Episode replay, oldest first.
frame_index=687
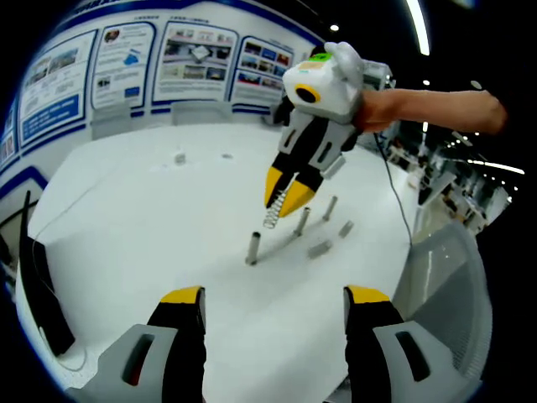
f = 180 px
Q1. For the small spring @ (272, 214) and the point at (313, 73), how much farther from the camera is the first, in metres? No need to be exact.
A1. 0.09

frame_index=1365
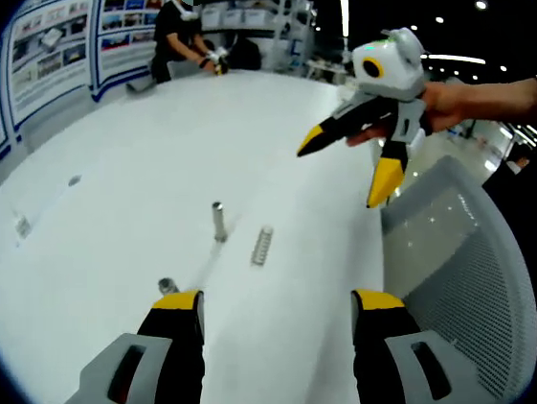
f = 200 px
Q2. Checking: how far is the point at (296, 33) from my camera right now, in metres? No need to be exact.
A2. 2.37

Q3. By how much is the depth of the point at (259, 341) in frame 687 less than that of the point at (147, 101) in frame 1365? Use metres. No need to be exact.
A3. 0.54

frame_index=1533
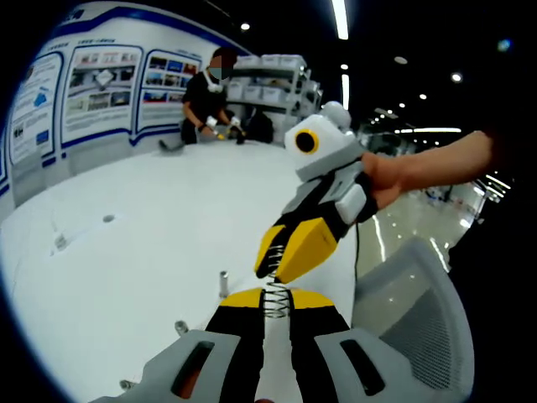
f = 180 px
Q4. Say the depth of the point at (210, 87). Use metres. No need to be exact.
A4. 1.15

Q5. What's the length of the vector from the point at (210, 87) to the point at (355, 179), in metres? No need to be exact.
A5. 1.48

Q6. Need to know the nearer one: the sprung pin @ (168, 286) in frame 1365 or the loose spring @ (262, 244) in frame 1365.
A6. sprung pin

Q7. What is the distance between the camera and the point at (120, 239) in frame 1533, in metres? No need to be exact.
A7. 0.29

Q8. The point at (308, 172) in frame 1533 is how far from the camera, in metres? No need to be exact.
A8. 0.20

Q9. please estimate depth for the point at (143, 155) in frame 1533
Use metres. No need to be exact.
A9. 0.84

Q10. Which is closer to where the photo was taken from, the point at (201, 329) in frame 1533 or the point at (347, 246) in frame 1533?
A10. point at (201, 329) in frame 1533

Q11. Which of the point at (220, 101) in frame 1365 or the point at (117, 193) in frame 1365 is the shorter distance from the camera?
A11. point at (117, 193) in frame 1365

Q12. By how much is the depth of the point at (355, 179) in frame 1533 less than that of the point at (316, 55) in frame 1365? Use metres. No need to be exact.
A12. 4.30

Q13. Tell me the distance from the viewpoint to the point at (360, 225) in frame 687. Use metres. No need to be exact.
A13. 0.40

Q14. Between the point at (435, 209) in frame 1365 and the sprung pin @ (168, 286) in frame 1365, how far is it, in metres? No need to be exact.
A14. 0.36

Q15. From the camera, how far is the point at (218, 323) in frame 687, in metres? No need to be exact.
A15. 0.17

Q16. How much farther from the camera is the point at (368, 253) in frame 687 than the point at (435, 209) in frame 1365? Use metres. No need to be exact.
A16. 0.08

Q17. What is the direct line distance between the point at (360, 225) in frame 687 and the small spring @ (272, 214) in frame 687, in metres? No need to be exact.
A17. 0.29

